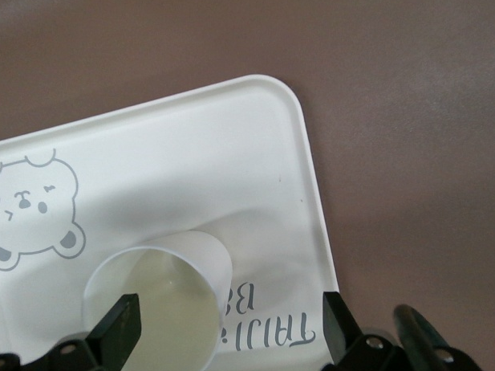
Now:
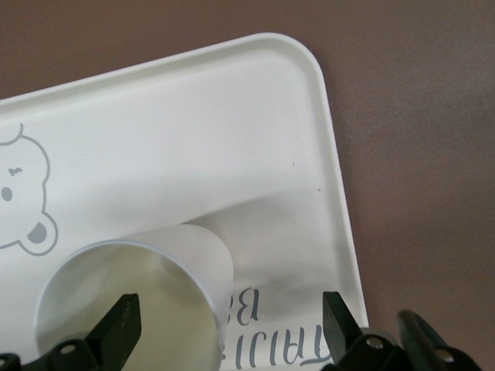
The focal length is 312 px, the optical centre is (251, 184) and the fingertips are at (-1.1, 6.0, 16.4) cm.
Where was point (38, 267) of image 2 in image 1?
[70, 268]
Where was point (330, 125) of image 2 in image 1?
[308, 148]
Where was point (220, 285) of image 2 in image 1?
[221, 280]
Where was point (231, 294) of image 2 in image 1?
[230, 287]
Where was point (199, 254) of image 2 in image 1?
[203, 255]
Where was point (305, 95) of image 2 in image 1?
[287, 124]
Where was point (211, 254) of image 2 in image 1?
[213, 255]
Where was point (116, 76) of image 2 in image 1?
[133, 110]
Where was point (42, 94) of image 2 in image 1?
[72, 125]
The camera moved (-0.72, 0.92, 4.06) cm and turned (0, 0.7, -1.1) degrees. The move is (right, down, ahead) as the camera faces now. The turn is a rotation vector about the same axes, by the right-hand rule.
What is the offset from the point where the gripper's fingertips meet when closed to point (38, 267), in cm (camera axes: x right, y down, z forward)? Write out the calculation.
In image 1: (70, 268)
Lens distortion: small
With the camera's turn undone = (70, 268) rotated by (0, -0.7, 1.1) degrees = (63, 265)
Disparity in x = 63 − 38 = 25 px
Pixels from centre = 63 − 251 = -188 px
Depth = (focal length × move right − pixels from centre × move ahead) ÷ disparity = (312 × (-0.72) − (-188) × 4.06) ÷ 25 = (-224.64 − (-763.28)) ÷ 25 = 538.64 ÷ 25 = 21.5 cm
Right of the camera ≈ -14.9 cm
Down from the camera ≈ 5.8 cm
From the fingertips = (right, down, depth) − fingertips = (-14.9, 5.8, 21.5) − (-1.1, 6.0, 16.4) = (-13.8, -0.2, 5.1) cm
Between the fingers? no
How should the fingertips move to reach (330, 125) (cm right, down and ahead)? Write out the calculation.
In image 1: (308, 148)
Lens distortion: small
With the camera's turn undone = (308, 148) rotated by (0, -0.7, 1.1) degrees = (305, 149)
Disparity in x = 305 − 330 = -25 px
Pixels from centre = 305 − 251 = 54 px
Depth = (focal length × move right − pixels from centre × move ahead) ÷ disparity = (312 × (-0.72) − 54 × 4.06) ÷ (-25) = (-224.64 − 219.24) ÷ (-25) = -443.88 ÷ (-25) = 17.8 cm
Right of the camera = (x − centre x) × depth ÷ focal length = (330 − 251) × 17.8 ÷ 312 = 4.5 cm
Down from the camera = (y − centre y) × depth ÷ focal length = (125 − 184) × 17.8 ÷ 312 = -3.4 cm
From the fingertips = (right, down, depth) − fingertips = (4.5, -3.4, 17.8) − (-1.1, 6.0, 16.4) = (5.6, -9.4, 1.4) cm
Between the fingers? no
